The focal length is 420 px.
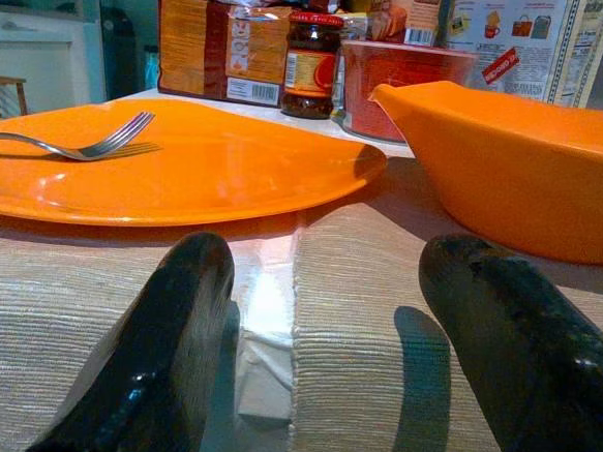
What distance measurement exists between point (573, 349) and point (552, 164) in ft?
0.286

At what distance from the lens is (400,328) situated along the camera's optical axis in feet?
0.409

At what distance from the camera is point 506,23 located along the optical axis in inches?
16.31

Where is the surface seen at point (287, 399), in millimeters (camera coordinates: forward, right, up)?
(129, -4, -53)

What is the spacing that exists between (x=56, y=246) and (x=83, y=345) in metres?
0.043

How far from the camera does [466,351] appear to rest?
8.9cm

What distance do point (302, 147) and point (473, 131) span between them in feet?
0.521

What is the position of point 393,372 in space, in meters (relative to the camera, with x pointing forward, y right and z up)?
(0.122, 0.027, -0.042)

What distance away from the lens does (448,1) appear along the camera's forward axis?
455mm

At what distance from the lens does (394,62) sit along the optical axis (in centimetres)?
35.7

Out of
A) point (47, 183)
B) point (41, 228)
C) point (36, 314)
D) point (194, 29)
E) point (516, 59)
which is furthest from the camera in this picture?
point (194, 29)

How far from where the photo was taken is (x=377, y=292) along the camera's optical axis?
140mm

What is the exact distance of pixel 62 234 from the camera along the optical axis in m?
0.152

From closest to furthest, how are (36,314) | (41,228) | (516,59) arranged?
(36,314) < (41,228) < (516,59)

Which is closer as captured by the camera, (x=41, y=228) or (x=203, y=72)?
(x=41, y=228)

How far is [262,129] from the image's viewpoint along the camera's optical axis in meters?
0.314

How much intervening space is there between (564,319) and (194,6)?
514mm

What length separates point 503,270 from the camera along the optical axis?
0.077 metres

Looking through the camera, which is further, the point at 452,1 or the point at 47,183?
the point at 452,1

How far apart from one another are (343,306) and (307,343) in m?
0.018

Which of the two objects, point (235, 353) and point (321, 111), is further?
point (321, 111)

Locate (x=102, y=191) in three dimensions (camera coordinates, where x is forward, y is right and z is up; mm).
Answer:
(186, -88, 15)

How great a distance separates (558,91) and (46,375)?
0.467 m
